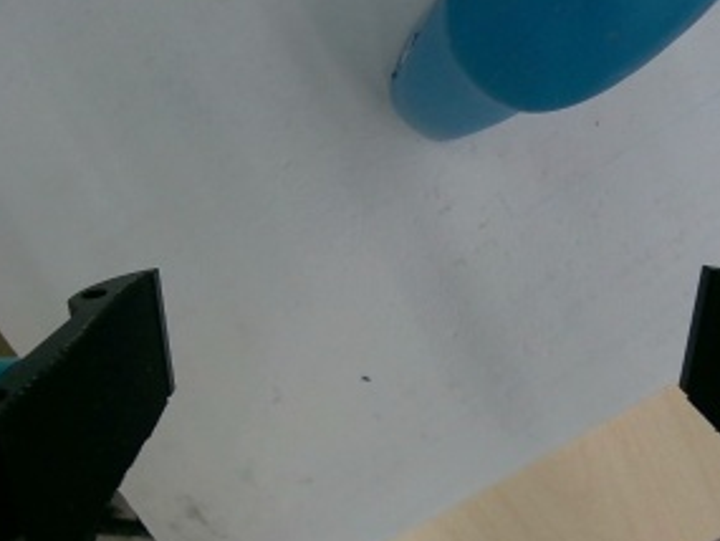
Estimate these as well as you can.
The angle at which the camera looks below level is 79 degrees.
